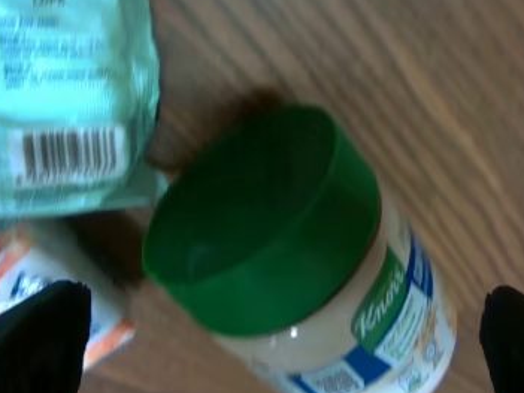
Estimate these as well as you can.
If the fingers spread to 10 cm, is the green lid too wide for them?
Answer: No.
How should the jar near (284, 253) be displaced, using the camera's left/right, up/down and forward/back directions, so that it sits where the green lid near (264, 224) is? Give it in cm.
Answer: left by 0.5, then up by 0.6, then forward by 0.5
